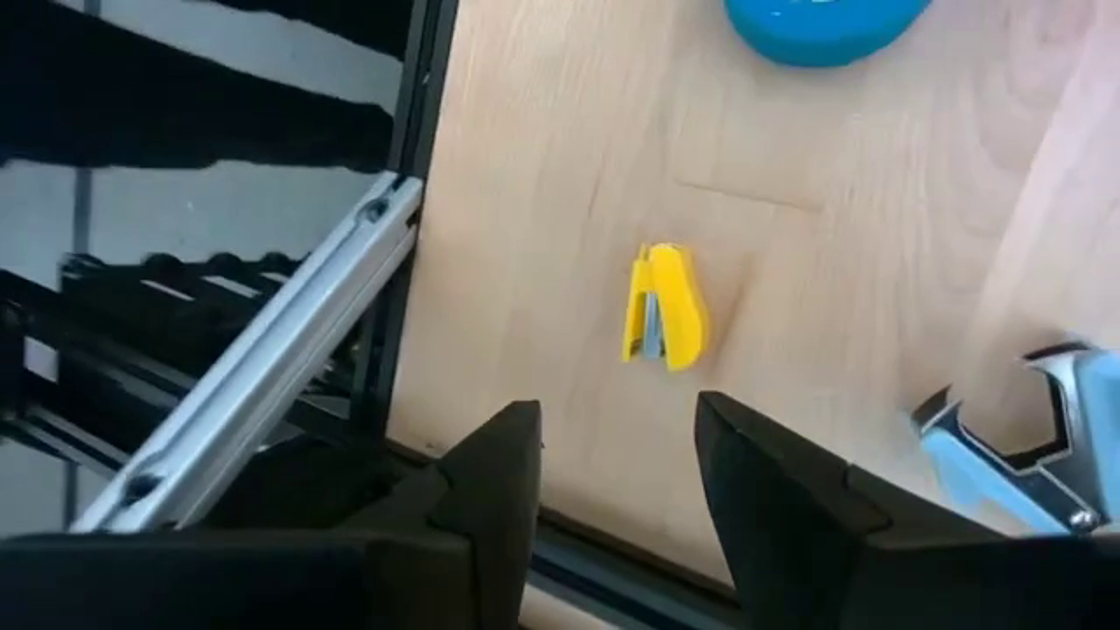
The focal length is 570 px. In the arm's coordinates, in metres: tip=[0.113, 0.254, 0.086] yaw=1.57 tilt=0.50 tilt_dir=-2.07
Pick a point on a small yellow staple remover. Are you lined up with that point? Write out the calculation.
Small yellow staple remover: at (665, 307)
Going straight down, the gripper lands at: (699, 351)
Gap right in the image ≈ -0.010 m
Gap up in the image ≈ 0.013 m
Image right, in the arm's axes = (cos(yaw), sin(yaw)) = (cos(1.57), sin(1.57)) = (0.001, 1.000)
Image up, in the arm's axes = (-sin(yaw), cos(yaw)) = (-1.000, 0.001)
Move = gap right * image right + gap up * image up = -0.010 * (0.001, 1.000) + 0.013 * (-1.000, 0.001) = (-0.013, -0.010) m
New position = tip + move = (0.113, 0.254) + (-0.013, -0.010) = (0.100, 0.244) m
Length of the move = sqrt((-0.013)^2 + (-0.010)^2) = 0.016 m
Lined up (within 0.02 m)? 0.016 < 0.02, so yes
